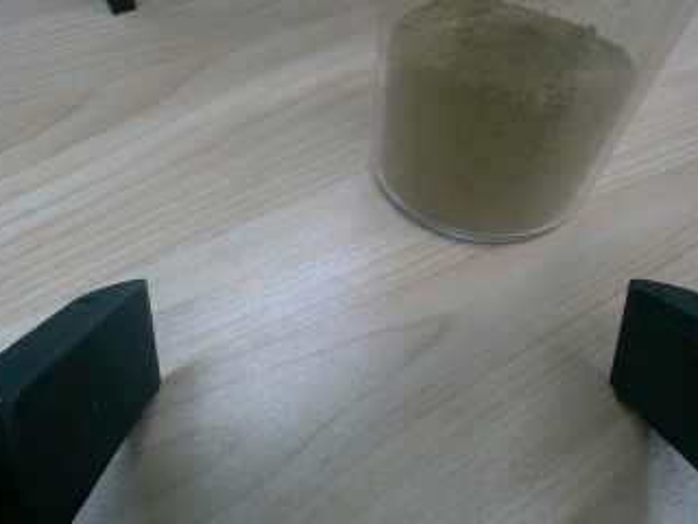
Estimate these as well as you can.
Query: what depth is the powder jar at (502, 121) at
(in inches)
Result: 4.7
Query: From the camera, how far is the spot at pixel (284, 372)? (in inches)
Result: 5.2
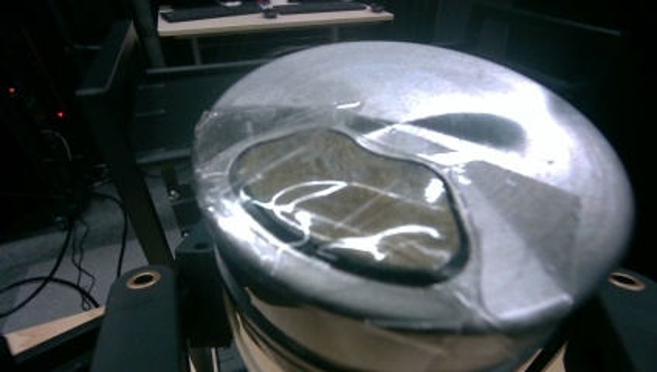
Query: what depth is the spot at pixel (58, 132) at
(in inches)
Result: 65.5
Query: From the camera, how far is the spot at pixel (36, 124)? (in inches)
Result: 60.7
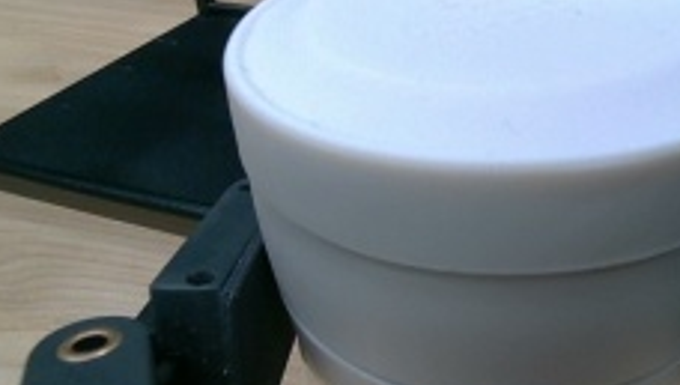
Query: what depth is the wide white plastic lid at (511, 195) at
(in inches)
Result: 1.9
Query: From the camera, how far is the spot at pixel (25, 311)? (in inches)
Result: 8.7
